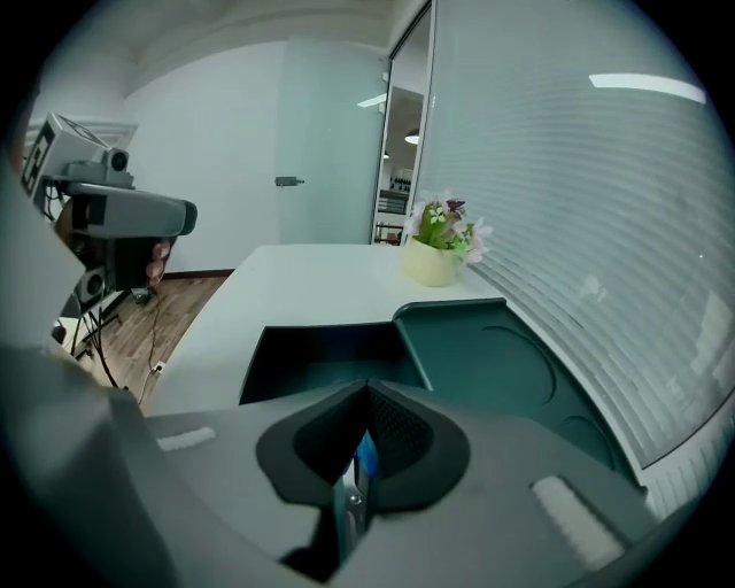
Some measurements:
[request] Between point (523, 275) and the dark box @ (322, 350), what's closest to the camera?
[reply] dark box @ (322, 350)
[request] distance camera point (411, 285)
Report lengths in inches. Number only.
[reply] 13.8
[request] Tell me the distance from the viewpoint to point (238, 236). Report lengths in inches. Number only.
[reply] 54.4
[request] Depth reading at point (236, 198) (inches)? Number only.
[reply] 47.7
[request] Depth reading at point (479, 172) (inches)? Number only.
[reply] 16.4
